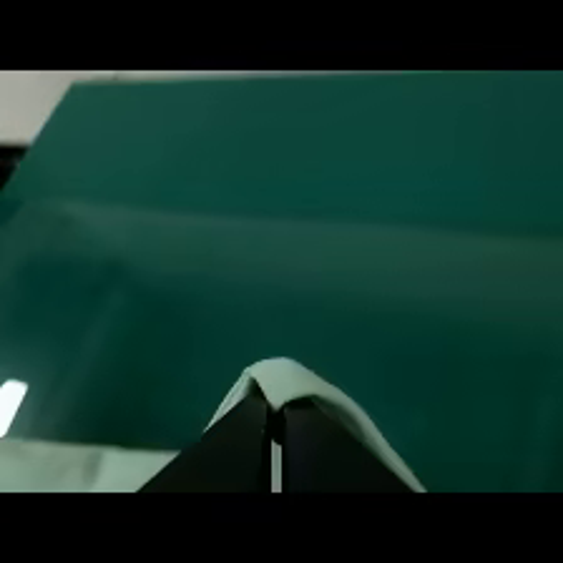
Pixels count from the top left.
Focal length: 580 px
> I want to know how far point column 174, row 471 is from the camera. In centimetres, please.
Around 11.3 cm
